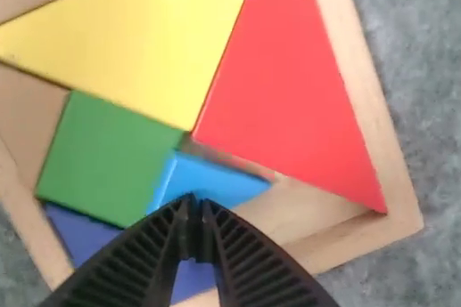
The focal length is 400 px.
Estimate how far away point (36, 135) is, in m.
0.121
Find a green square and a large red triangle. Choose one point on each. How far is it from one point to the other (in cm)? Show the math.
Green square: pixel (109, 151), depth ≈ 12.1 cm
Large red triangle: pixel (277, 111), depth ≈ 12.2 cm
Gap across the image ≈ 5.2 cm
Depth gap = 12.2 - 12.1 = 0.1 cm
Distance = sqrt(gap across the image^2 + depth gap^2) = sqrt(5.2^2 + 0.1^2) = 5.2 cm
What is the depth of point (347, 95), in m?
0.123
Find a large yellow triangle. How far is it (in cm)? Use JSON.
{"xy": [137, 40], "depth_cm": 11.6}
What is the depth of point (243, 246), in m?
0.110
